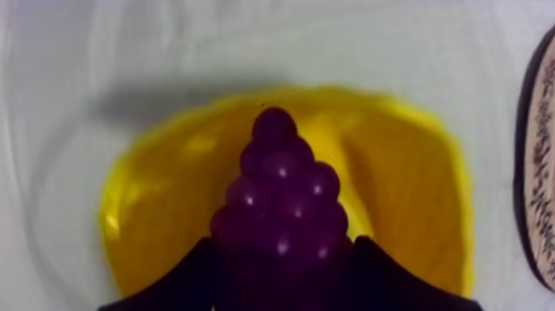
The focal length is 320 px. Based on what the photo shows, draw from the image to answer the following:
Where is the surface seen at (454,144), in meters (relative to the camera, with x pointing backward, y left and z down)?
(-0.237, -0.148, -0.012)

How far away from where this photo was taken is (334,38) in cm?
24.1

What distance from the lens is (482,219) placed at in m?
0.240

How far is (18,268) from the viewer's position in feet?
0.944

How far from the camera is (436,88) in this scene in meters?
0.234

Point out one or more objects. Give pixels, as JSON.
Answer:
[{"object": "yellow basket", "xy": [404, 174]}]

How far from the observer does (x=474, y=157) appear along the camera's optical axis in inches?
9.29

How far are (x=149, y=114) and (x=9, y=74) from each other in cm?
23.1

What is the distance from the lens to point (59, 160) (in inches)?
11.27

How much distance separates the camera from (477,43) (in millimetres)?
224

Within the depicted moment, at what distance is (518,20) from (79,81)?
0.431m

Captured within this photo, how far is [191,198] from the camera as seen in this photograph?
0.210 m

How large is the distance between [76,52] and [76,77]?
0.027 meters

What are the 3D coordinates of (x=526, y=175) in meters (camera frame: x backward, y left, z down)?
(-0.222, -0.223, 0.016)

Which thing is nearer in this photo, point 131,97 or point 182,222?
point 182,222

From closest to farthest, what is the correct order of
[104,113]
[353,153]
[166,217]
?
[166,217] → [353,153] → [104,113]

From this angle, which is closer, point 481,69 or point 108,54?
point 481,69

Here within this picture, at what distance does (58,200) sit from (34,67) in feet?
0.514
